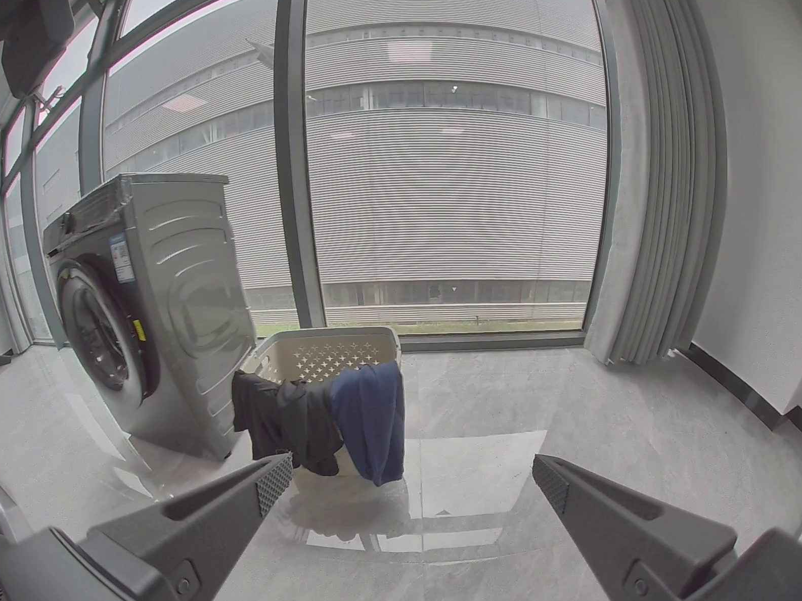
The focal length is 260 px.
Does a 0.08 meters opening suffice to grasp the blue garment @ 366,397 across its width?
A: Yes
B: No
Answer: B: No
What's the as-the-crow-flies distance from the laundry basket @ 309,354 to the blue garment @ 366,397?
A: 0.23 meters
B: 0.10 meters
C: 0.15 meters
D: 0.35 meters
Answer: D: 0.35 meters
